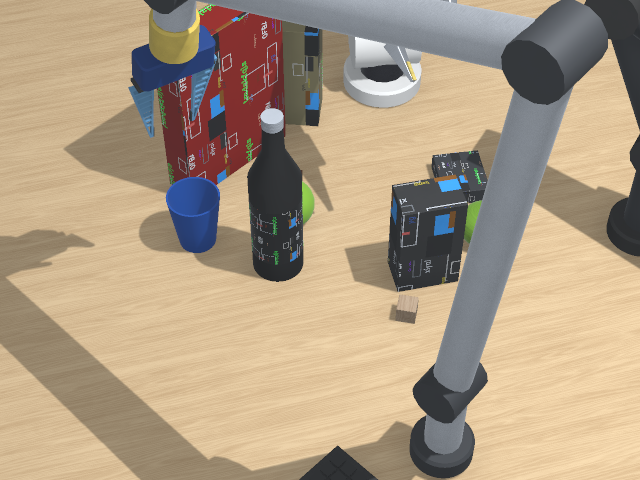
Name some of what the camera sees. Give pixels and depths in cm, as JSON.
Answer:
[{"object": "box", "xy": [426, 232], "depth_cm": 173.1}]

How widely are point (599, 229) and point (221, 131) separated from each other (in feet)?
1.961

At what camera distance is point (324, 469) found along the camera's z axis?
1.610 metres

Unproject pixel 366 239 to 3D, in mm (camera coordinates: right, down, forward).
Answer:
(71, -1, 1888)

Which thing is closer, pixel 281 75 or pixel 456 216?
pixel 456 216

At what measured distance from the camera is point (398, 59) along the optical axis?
1638mm

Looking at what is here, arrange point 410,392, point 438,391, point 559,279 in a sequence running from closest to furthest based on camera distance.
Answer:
point 438,391
point 410,392
point 559,279

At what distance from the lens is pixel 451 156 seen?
1.962 meters

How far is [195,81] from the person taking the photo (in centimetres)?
154.0

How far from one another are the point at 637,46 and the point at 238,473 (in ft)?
2.515

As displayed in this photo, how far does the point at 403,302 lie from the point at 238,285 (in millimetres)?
247

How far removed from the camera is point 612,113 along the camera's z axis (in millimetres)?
2067

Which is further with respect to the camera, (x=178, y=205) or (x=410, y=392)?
(x=178, y=205)

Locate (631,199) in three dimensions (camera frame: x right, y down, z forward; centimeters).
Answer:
(45.9, -6.0, 182.6)

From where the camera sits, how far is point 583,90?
6.902 feet

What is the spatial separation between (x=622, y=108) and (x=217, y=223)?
0.722 meters

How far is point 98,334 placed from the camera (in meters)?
1.773

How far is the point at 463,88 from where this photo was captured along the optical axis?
2.108 meters
